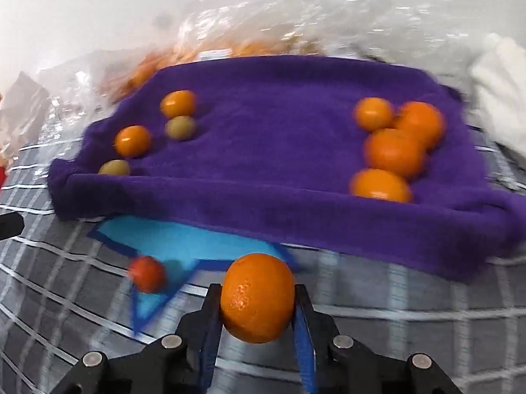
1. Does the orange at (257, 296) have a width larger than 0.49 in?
Yes
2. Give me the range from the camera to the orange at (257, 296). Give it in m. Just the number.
0.097
